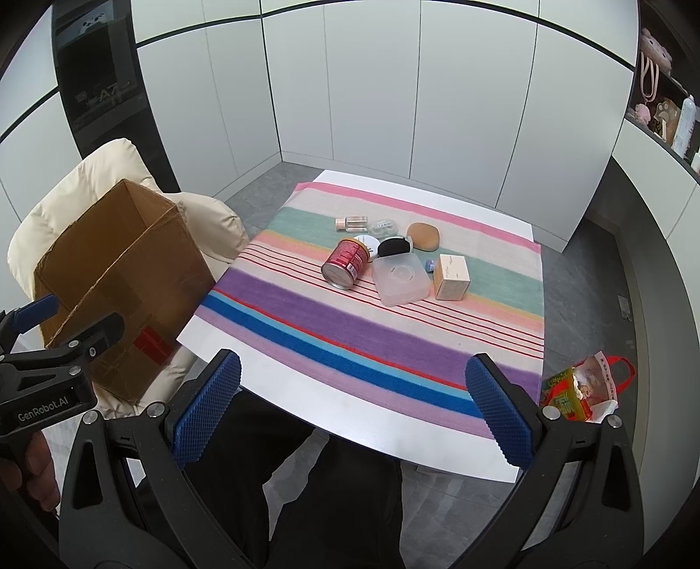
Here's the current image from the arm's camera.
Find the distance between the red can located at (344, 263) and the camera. 395mm
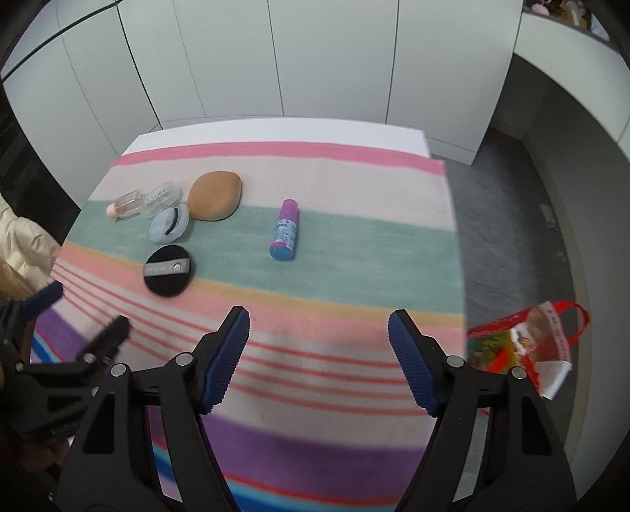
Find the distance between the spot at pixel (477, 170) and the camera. 917mm
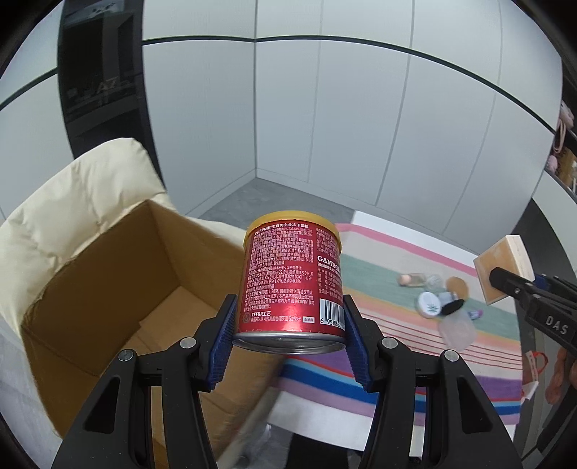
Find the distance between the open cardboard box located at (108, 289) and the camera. 258mm
